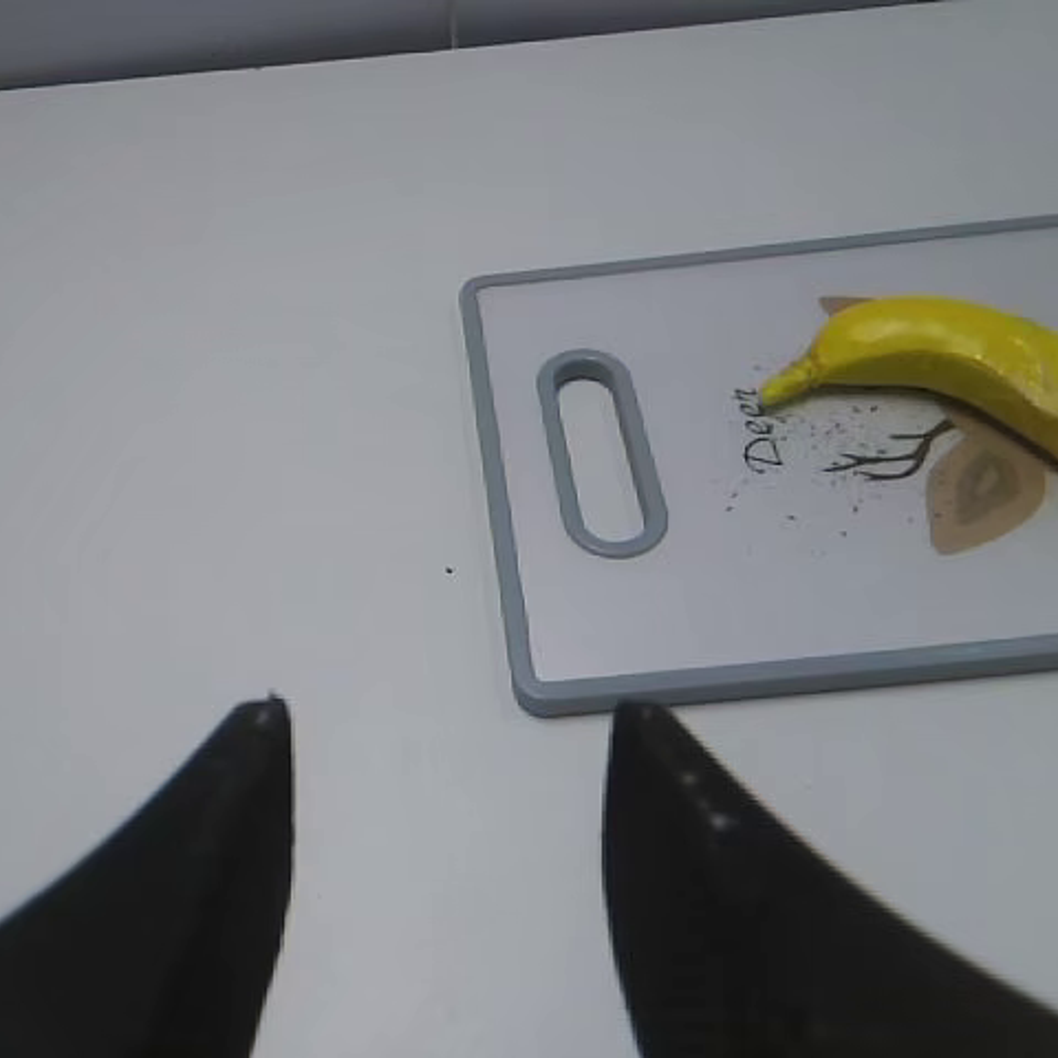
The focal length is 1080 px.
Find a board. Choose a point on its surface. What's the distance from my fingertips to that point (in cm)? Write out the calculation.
Where the fingertips would meet: pixel (443, 778), depth ~ 12.0 cm
Board: pixel (851, 538), depth ~ 38.3 cm
Forward = object depth - fingertip depth = 38.3 - 12.0 = 26.3 cm
Right of the fingertips ~ 14.8 cm
Down from the fingertips ~ -1.6 cm
Distance = sqrt(forward**2 + right**2 + down**2) = sqrt(26.3**2 + 14.8**2 + (-1.6)**2) = 30.2 cm
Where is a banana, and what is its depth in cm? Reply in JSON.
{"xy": [975, 353], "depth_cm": 39.7}
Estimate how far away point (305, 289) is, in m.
0.49
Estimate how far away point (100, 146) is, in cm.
57.8
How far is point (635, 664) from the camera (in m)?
0.36
